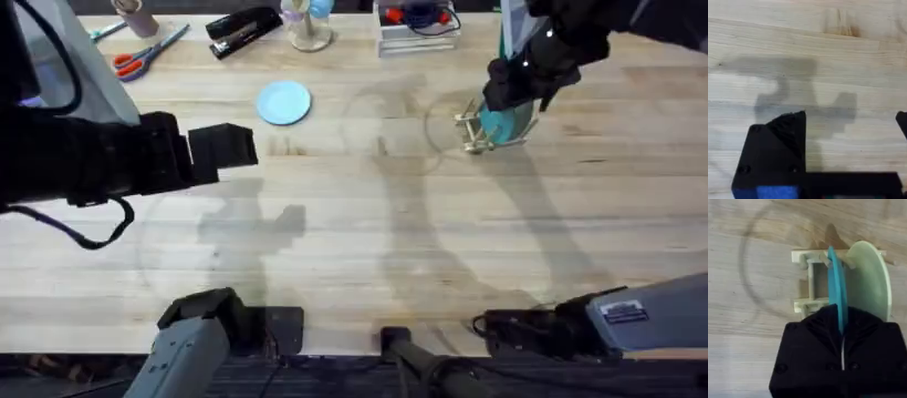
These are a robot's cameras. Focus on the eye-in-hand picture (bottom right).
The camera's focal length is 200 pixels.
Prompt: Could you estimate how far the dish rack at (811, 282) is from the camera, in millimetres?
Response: Somewhere near 272 mm.

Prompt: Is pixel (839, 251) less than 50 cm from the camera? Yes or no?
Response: Yes.

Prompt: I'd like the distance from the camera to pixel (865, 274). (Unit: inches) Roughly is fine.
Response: Roughly 8 in.

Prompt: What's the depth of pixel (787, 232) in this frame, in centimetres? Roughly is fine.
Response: Around 26 cm.

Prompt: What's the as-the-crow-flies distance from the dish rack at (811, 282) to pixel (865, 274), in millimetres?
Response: It comes to 83 mm.

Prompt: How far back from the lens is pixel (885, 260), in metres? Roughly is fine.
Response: Around 0.28 m.

